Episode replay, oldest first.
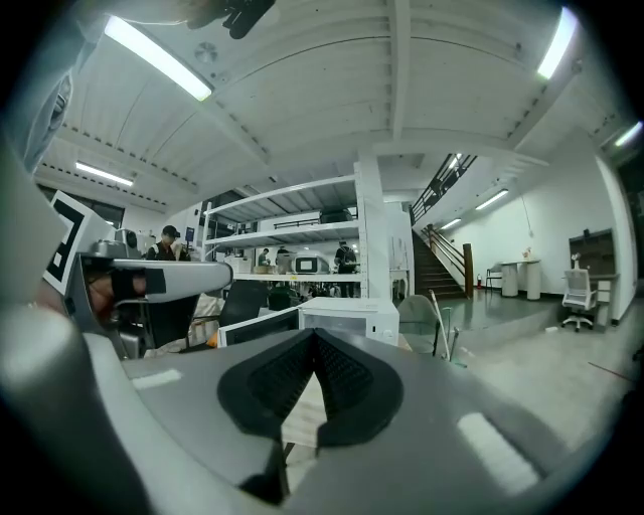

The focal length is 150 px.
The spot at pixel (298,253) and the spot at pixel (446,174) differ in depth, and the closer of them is the spot at pixel (298,253).
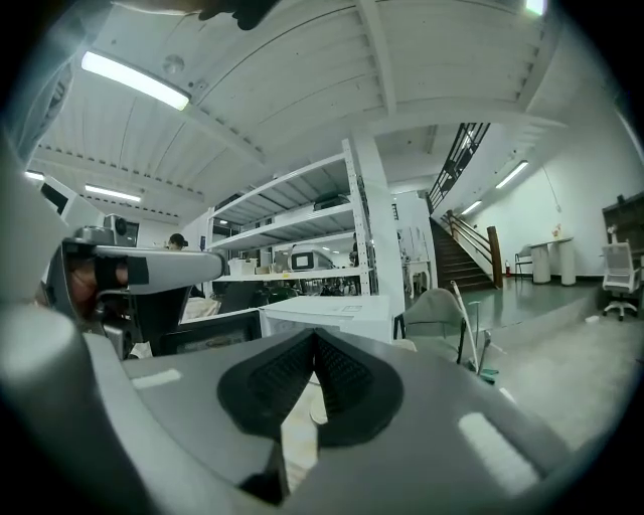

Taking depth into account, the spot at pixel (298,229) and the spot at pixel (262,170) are 1.52 m apart.
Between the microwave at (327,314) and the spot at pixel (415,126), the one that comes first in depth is the microwave at (327,314).
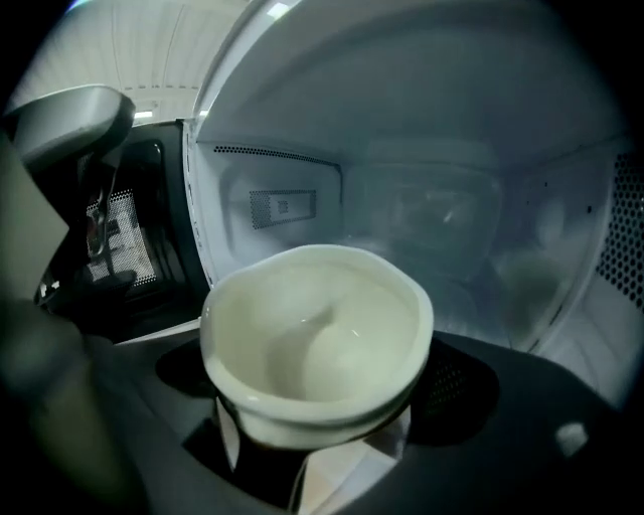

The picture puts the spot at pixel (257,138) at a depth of 0.13 m.
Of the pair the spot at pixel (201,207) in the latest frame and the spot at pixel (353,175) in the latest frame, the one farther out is the spot at pixel (353,175) in the latest frame.
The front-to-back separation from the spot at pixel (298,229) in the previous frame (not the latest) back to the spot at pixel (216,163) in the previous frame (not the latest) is 0.62 m.
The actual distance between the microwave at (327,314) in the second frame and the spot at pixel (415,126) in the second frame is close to 2.23 m.
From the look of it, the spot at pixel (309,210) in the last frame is 0.28 m from the camera.
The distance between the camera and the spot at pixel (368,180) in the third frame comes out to 0.26 m.
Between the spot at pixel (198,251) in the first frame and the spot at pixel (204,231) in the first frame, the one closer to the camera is the spot at pixel (204,231) in the first frame.
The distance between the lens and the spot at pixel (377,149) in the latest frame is 0.20 m.
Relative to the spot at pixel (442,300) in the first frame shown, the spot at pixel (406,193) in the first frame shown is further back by 2.95 m.
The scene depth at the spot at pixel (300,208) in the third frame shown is 0.26 m.
